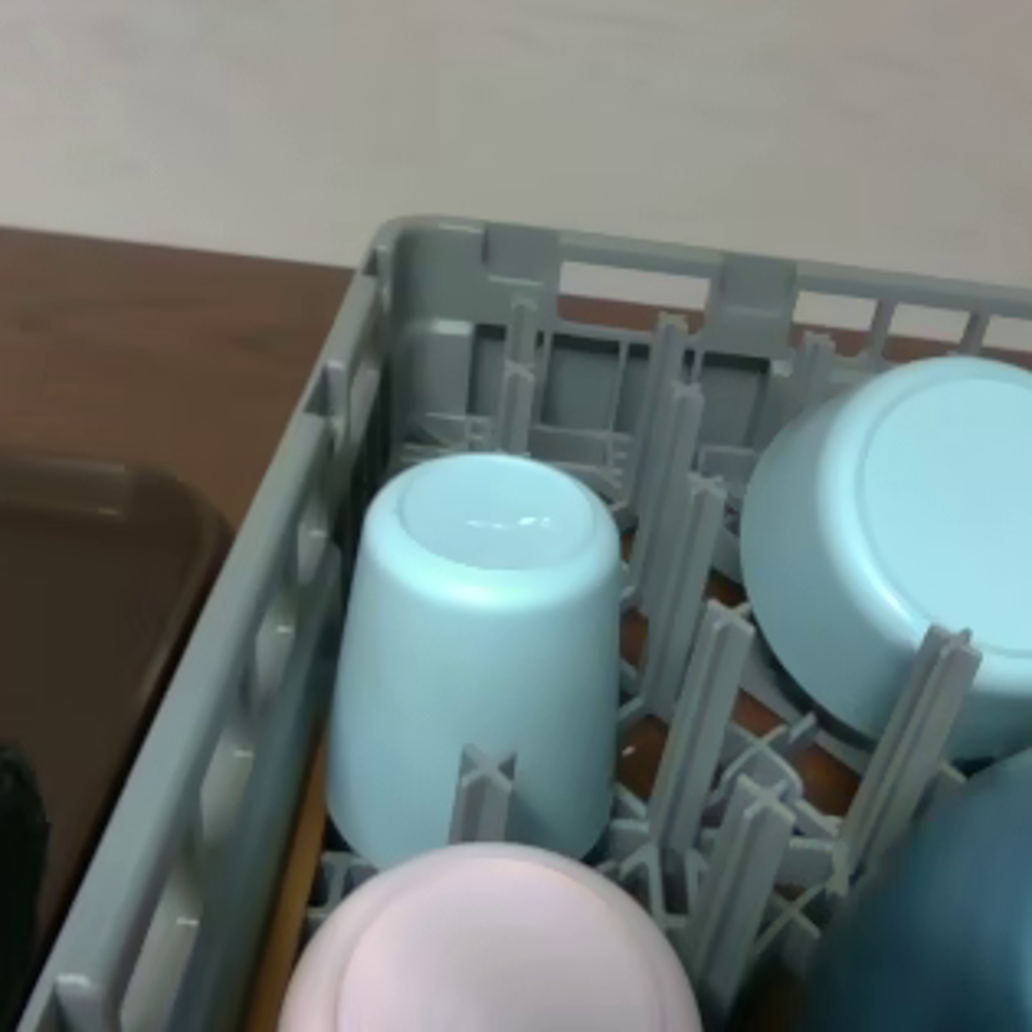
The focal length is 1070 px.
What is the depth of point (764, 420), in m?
0.443
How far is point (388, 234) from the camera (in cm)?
39.8
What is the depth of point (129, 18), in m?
0.550
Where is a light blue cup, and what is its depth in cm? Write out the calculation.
Location: (470, 640)
Edge pixels: (341, 657), (613, 665)
Size in pixels = sqrt((613 - 341)^2 + (665 - 657)^2) = 272 px
Actual size ≈ 6.0 cm
Depth = focal length * actual size / size in pixels = 1070 * 6.0 / 272 = 23.6 cm
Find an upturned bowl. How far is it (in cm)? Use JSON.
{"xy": [961, 545], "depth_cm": 27.8}
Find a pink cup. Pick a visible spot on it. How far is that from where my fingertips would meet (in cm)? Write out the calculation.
Where the fingertips would meet: pixel (531, 827), depth ≈ 9.5 cm
Pink cup: pixel (496, 961), depth ≈ 14.6 cm
Forward = object depth - fingertip depth = 14.6 - 9.5 = 5.1 cm
Right of the fingertips ≈ -0.5 cm
Down from the fingertips ≈ 3.8 cm
Total distance = sqrt(forward^2 + right^2 + down^2) = sqrt(5.1^2 + (-0.5)^2 + 3.8^2) = 6.4 cm
